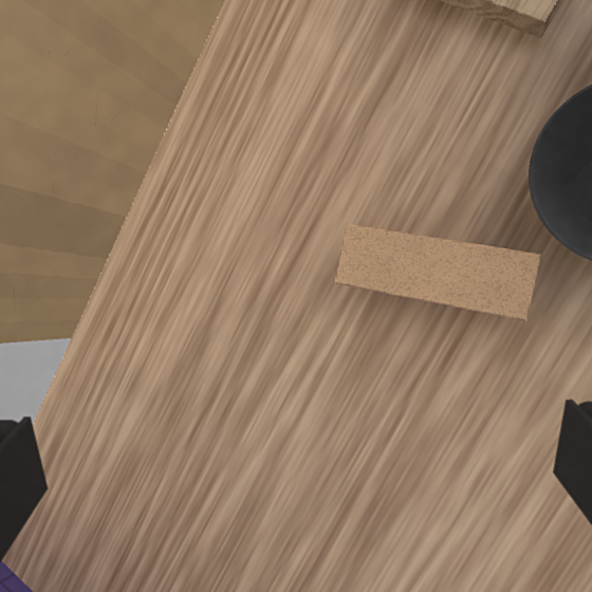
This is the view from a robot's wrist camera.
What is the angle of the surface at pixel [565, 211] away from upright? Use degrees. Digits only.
35
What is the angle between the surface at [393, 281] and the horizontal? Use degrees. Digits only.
0
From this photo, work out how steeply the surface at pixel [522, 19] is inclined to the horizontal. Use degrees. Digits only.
89
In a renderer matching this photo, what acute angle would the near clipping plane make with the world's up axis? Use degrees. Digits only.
71
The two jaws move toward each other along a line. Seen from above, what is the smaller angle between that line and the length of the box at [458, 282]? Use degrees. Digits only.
14
